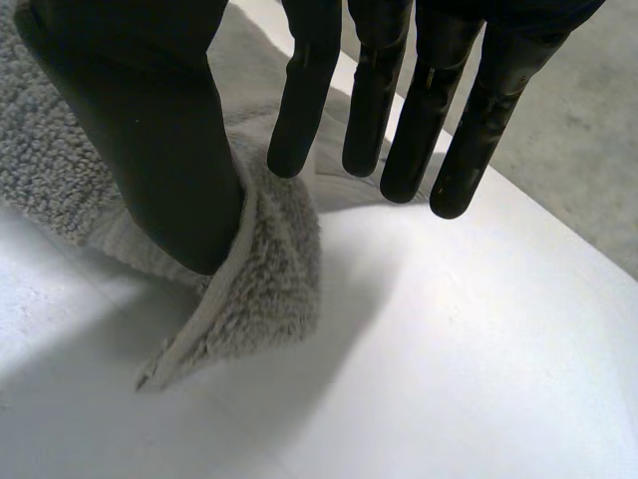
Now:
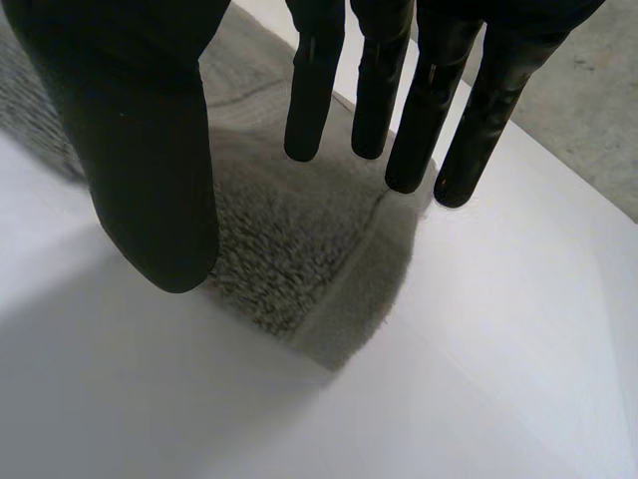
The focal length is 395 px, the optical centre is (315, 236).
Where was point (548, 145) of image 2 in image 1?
[545, 202]
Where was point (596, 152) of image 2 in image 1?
[596, 211]
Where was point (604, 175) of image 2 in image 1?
[605, 235]
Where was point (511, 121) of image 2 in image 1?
[505, 177]
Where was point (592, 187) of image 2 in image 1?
[593, 248]
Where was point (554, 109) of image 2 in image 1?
[549, 166]
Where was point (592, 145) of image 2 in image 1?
[591, 204]
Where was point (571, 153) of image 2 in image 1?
[569, 211]
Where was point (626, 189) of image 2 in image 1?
[630, 250]
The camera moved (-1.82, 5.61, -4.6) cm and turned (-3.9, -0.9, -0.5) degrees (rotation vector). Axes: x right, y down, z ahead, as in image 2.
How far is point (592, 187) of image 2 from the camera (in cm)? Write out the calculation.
Same point in image 1: (593, 248)
Lens distortion: small
Corrected for the turn = (593, 248) rotated by (3.9, 0.9, 0.5) degrees = (602, 224)
Disparity in y = 224 − 187 = 37 px
Pixels from centre = 224 − 236 = -12 px
Depth = (focal length × move down − pixels from centre × move ahead) ÷ disparity = (395 × 5.61 − (-12) × (-4.6)) ÷ 37 = (2215.95 − 55.2) ÷ 37 = 2160.75 ÷ 37 = 58.4 cm
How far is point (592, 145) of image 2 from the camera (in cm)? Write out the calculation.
Same point in image 1: (591, 204)
Lens distortion: small
Corrected for the turn = (591, 204) rotated by (3.9, 0.9, 0.5) degrees = (603, 179)
Disparity in y = 179 − 145 = 34 px
Pixels from centre = 179 − 236 = -57 px
Depth = (focal length × move down − pixels from centre × move ahead) ÷ disparity = (395 × 5.61 − (-57) × (-4.6)) ÷ 34 = (2215.95 − 262.2) ÷ 34 = 1953.75 ÷ 34 = 57.5 cm
